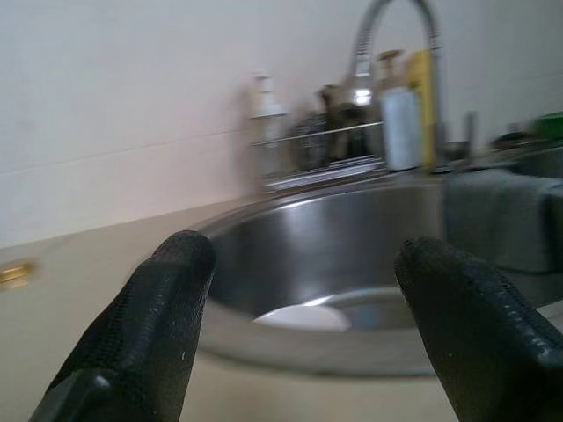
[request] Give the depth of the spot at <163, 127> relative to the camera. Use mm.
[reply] I'd say 557 millimeters.
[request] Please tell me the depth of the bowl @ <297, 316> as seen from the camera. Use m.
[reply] It's roughly 0.460 meters from the lens.
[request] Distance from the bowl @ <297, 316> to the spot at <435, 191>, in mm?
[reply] They're about 252 millimeters apart.
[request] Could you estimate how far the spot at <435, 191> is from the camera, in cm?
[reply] Somewhere near 49.3 centimeters.
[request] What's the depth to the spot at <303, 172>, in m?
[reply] Around 0.555 meters.
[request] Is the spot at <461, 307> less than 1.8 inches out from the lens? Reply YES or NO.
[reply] NO.
